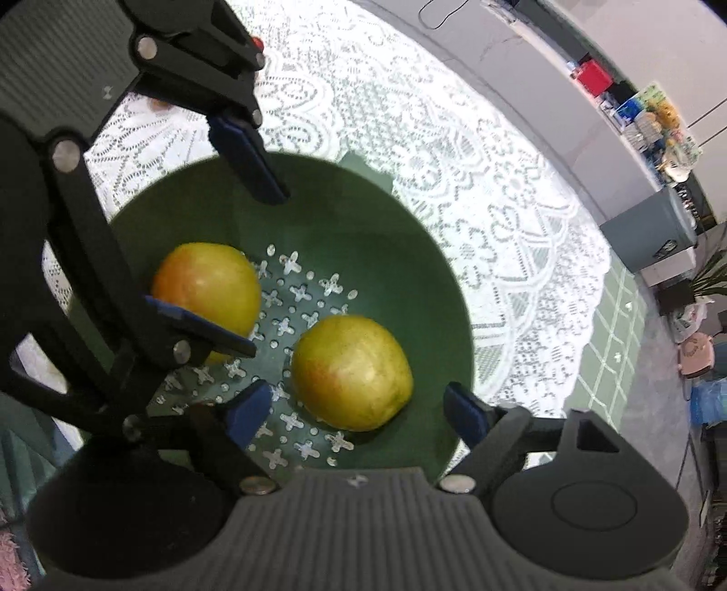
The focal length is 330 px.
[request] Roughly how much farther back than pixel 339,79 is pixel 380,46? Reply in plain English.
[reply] Close to 4.9 cm.
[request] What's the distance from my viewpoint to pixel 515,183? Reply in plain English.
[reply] I'd say 35.4 cm.
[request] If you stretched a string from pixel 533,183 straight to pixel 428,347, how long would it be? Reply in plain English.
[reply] roughly 31.1 cm
